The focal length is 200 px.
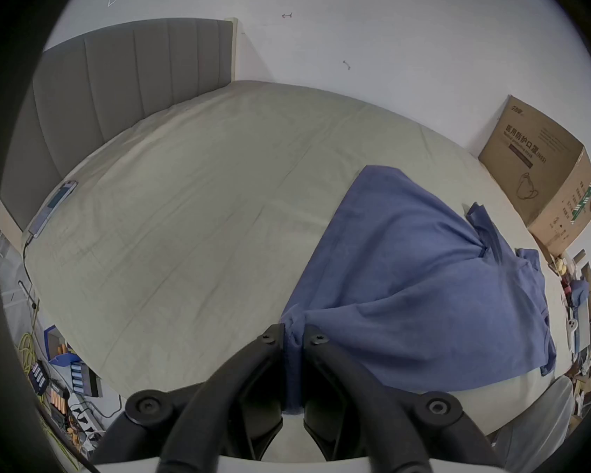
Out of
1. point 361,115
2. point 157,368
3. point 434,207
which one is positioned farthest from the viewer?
point 361,115

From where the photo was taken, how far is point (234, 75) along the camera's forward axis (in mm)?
831

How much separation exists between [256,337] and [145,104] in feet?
2.33

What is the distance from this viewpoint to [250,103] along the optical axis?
0.52 metres

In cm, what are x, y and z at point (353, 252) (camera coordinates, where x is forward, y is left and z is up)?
(21.3, -6.5, -1.8)

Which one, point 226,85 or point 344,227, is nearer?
point 344,227

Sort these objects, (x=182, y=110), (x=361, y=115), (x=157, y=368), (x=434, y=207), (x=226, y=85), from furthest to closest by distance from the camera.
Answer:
(x=226, y=85), (x=361, y=115), (x=182, y=110), (x=434, y=207), (x=157, y=368)

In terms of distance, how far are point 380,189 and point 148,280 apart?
0.33 m

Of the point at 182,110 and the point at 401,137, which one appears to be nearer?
the point at 182,110

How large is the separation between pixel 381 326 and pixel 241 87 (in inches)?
38.25

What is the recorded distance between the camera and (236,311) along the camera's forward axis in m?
0.17

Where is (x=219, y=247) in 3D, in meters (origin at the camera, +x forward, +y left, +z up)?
(0.203, 0.081, -0.011)

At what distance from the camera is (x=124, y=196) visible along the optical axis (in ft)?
0.75

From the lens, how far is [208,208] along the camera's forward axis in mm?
234

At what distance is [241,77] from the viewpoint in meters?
0.84

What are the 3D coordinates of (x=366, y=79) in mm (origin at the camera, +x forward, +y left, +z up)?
(743, -353, 779)

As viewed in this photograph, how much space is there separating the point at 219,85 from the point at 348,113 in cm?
64.0

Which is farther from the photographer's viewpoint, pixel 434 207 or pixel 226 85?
pixel 226 85

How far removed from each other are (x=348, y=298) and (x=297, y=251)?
0.240ft

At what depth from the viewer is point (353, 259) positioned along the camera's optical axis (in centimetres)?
20.8

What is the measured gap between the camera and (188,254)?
0.19 meters

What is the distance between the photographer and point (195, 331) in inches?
5.77

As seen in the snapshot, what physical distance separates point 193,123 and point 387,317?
0.54 meters
